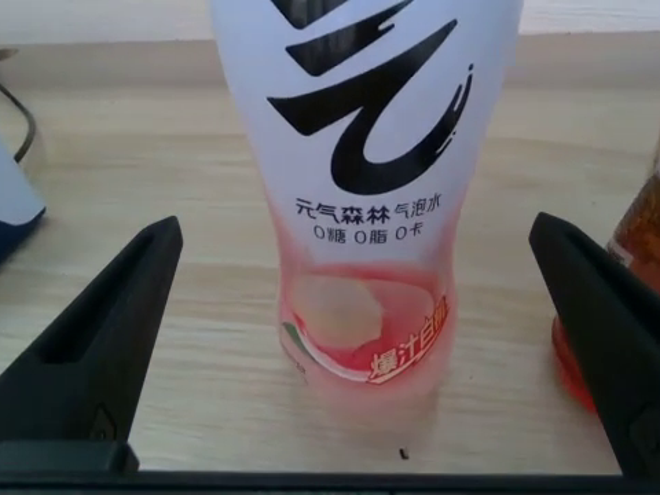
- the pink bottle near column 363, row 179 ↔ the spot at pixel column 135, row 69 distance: 18.3 inches.
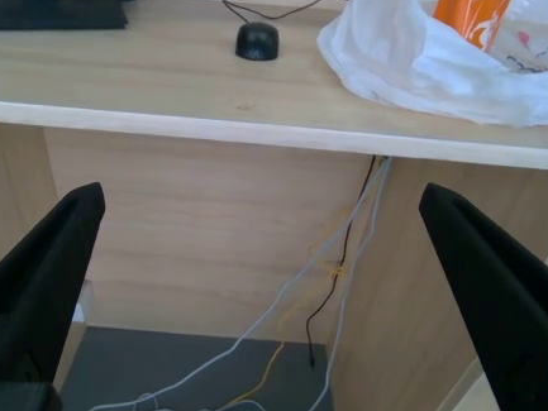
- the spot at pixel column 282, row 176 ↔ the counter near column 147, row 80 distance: 20.5 inches.
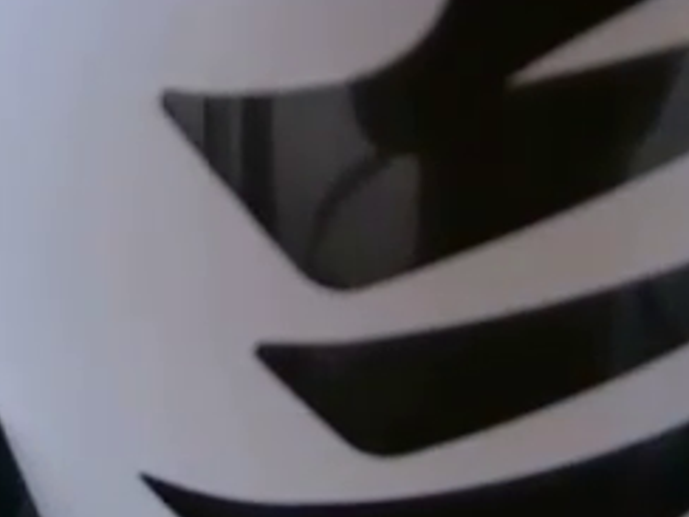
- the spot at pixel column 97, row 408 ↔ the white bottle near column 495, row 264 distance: 1.0 inches.
